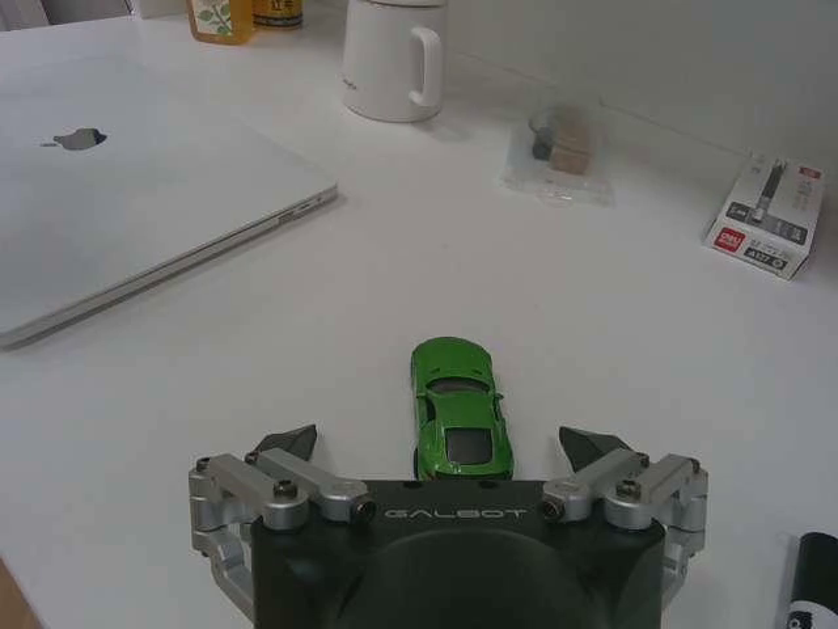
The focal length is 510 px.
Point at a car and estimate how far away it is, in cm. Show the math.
Pixel: (460, 410)
Opposite edges: (413, 410), (500, 407)
Size in the image = sqrt((500 - 413)^2 + (410 - 407)^2) = 87 px
Physical size: about 3.6 cm
Distance from the camera = focal length * physical size / size in the image = 510 * 3.6 / 87 = 21.1 cm
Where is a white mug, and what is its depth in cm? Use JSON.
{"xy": [389, 58], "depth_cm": 41.1}
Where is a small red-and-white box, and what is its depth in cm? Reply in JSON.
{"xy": [774, 215], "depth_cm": 34.9}
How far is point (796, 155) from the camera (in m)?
0.44
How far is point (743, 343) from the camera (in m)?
0.29
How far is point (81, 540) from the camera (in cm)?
18.0
